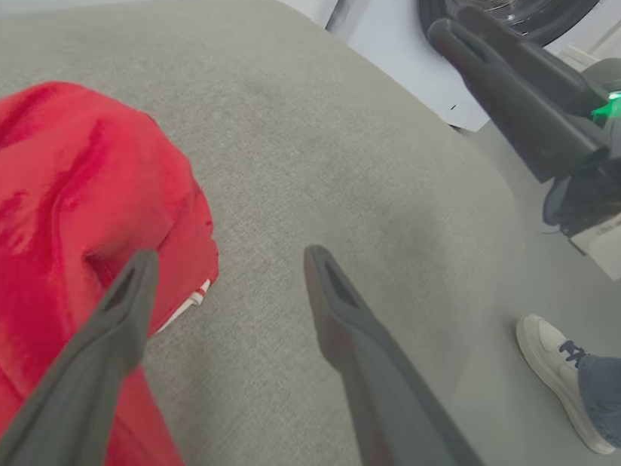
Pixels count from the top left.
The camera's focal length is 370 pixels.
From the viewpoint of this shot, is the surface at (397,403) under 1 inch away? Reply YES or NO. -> NO
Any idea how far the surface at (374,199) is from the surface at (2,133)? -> 11.0 inches
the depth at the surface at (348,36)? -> 43.5 inches
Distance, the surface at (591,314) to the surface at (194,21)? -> 50.7 inches
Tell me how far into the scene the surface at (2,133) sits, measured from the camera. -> 5.3 inches
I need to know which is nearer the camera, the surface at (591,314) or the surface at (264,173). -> the surface at (264,173)
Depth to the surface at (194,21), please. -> 15.9 inches
